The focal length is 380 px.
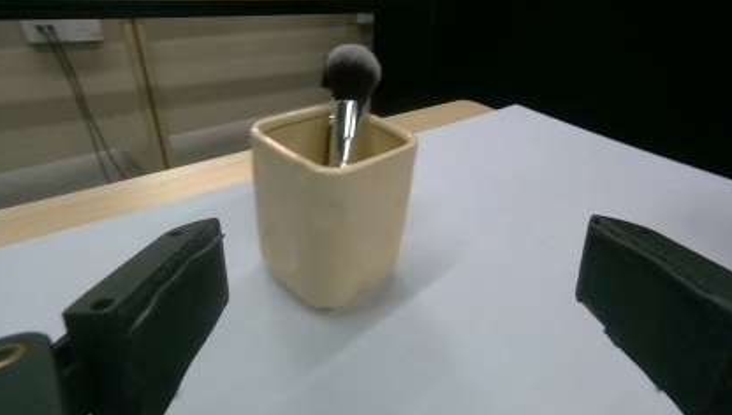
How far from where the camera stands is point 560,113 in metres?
1.07

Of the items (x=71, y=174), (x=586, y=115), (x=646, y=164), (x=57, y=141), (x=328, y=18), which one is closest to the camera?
(x=646, y=164)

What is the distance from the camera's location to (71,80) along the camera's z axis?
1077 millimetres

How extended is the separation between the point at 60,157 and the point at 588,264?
146.5 centimetres

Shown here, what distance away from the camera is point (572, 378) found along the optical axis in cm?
22.7

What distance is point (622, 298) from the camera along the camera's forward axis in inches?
3.14

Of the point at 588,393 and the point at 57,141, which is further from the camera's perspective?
the point at 57,141

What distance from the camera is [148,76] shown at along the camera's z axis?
1.23 m

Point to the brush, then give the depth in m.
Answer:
(351, 94), 0.244 m

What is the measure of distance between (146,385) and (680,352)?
9.2 centimetres

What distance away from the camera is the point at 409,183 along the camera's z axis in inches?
9.40

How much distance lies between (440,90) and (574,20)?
556mm

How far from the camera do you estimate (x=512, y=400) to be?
0.697 ft

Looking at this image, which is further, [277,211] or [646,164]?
[646,164]

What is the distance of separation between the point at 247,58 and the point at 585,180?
1317 mm

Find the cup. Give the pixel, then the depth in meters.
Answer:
[333, 215], 0.202 meters

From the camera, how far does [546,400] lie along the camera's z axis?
8.44 inches

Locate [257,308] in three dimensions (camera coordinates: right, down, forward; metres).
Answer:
(-0.071, 0.066, 0.250)

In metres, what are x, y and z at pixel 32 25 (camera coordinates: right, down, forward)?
(-0.858, -0.468, 0.973)
